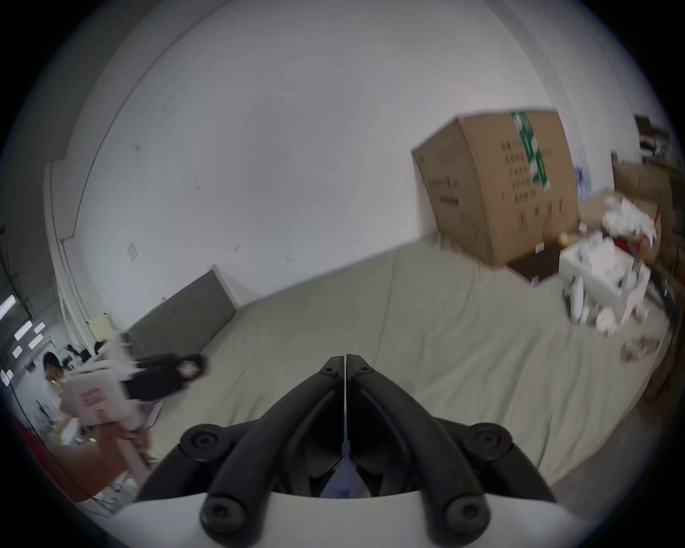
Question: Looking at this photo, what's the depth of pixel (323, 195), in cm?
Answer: 110.2

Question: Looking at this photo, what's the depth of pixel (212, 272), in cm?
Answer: 127.7

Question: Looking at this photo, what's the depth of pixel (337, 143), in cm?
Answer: 97.5

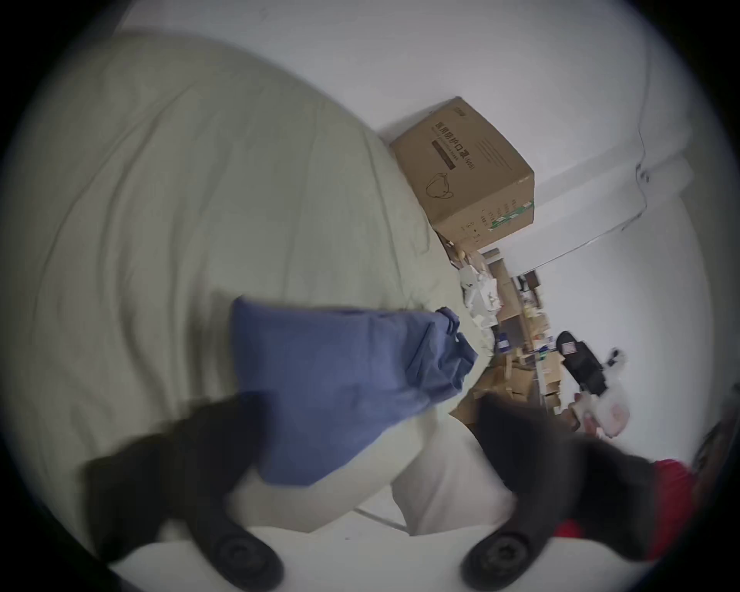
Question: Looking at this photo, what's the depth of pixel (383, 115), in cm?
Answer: 84.2

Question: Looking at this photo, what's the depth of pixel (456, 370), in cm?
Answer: 37.6

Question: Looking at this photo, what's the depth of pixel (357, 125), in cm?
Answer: 72.2

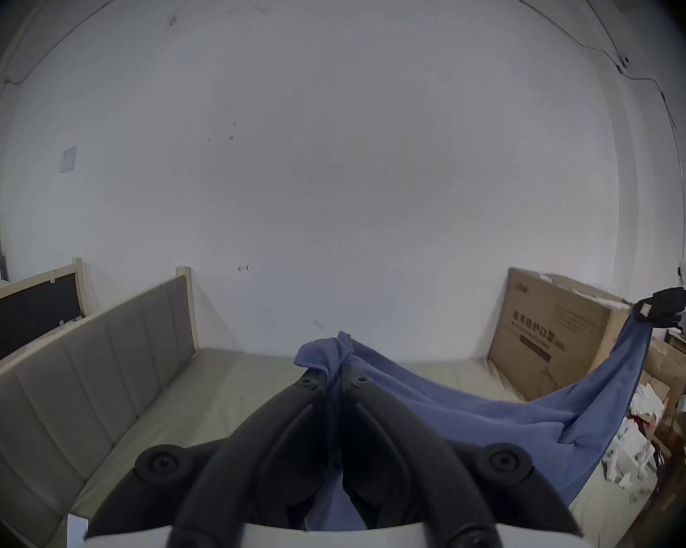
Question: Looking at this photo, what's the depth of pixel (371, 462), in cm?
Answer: 6.6

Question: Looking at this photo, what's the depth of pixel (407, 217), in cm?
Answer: 92.3

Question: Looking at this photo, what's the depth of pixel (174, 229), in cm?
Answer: 86.1

